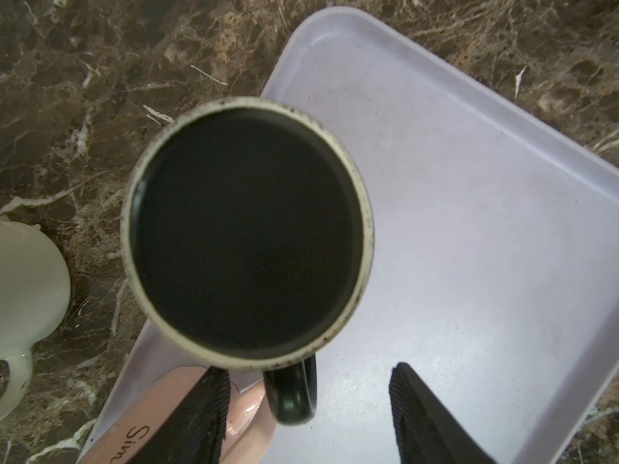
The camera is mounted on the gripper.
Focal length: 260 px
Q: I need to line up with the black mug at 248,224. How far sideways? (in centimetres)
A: Left: 1.8 centimetres
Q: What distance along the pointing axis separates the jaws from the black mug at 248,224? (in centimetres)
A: Roughly 1.2 centimetres
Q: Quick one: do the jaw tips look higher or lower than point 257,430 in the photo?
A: Higher
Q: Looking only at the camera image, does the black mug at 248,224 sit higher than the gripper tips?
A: Yes
